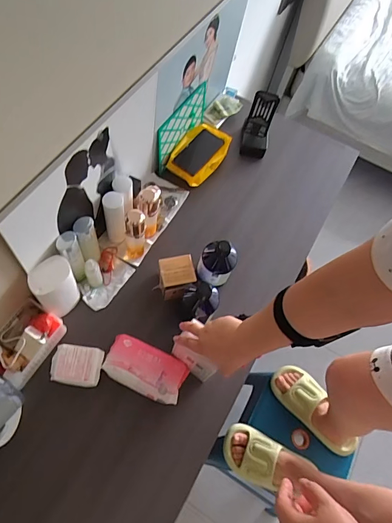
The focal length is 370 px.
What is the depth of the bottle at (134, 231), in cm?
85.3
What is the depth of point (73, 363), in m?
0.744
